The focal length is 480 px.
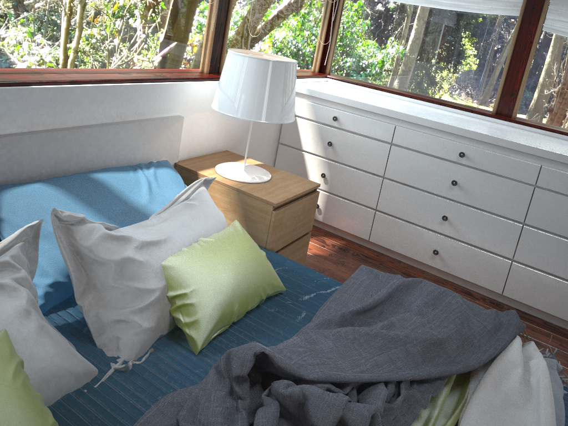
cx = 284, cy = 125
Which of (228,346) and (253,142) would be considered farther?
(253,142)

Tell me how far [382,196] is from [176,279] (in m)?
1.71

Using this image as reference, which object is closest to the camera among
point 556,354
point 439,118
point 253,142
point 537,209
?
point 556,354

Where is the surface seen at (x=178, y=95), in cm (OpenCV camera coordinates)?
(-50, -14, 231)

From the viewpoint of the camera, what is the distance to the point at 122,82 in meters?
2.03

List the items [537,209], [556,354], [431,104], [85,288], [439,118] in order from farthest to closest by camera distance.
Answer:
[431,104], [439,118], [537,209], [556,354], [85,288]

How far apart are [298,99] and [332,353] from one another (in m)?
2.00

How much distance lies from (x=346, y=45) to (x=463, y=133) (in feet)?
4.43

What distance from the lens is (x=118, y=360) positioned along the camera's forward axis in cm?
133

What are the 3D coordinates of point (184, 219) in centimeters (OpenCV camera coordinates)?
(-35, 33, 170)

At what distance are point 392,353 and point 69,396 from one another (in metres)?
0.84

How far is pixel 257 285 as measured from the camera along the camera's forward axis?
1612mm

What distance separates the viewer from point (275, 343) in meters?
1.52

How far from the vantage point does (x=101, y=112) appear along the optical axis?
6.39ft

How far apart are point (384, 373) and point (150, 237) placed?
785mm

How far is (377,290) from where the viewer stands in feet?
5.69

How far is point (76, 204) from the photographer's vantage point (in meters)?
1.66

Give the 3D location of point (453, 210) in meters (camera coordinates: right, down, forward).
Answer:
(0.94, 0.48, 2.70)

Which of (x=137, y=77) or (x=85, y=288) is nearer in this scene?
(x=85, y=288)

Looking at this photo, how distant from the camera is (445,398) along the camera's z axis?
1327mm

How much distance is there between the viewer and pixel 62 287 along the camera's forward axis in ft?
4.92

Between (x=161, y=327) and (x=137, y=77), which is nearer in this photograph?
(x=161, y=327)

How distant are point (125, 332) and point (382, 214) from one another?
187 centimetres
